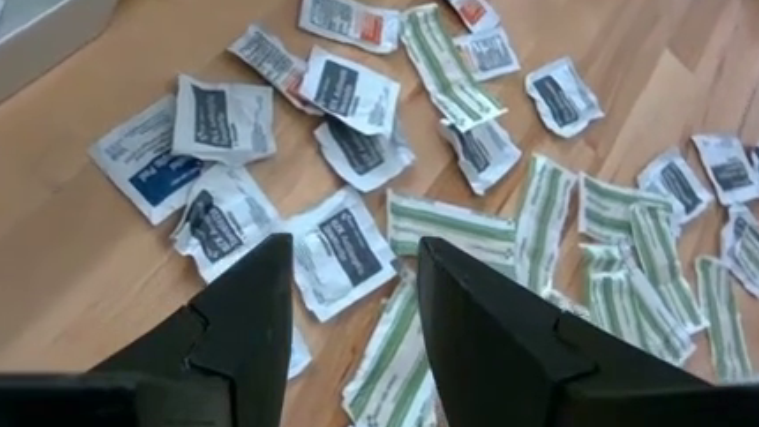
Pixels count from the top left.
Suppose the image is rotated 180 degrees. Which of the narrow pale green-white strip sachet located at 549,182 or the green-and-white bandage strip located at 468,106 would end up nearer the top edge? the narrow pale green-white strip sachet
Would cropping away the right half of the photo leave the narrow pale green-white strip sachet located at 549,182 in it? no
